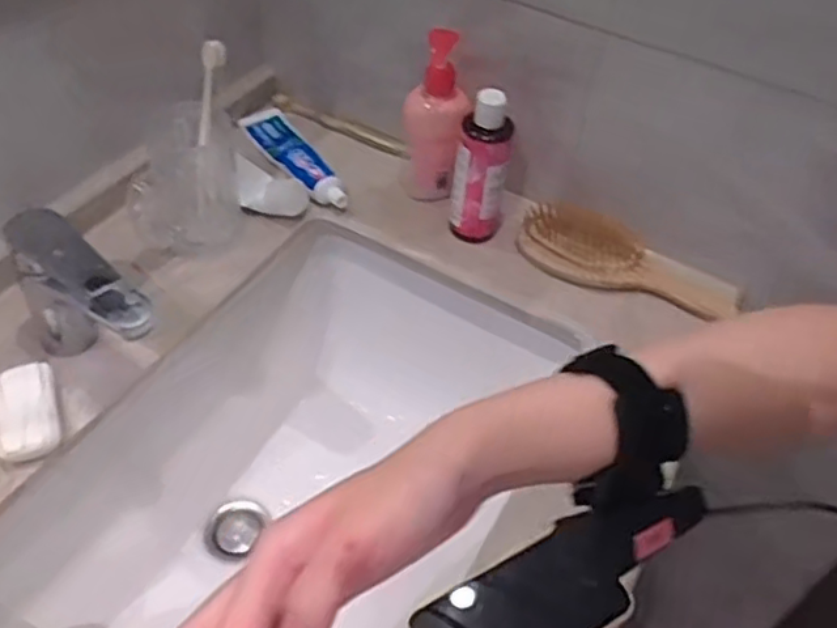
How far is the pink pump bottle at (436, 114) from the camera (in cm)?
78.9
